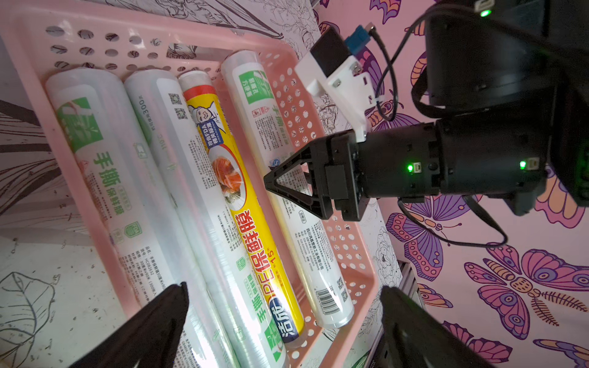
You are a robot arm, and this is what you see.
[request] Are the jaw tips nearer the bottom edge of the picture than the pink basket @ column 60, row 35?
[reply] Yes.
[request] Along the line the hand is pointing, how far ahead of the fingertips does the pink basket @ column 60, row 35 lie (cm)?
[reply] Approximately 9.4 centimetres.
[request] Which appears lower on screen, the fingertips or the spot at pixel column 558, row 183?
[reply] The fingertips.
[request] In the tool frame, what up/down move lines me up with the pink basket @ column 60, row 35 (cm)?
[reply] Up 10.7 centimetres.
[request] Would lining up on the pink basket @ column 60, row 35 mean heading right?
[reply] No
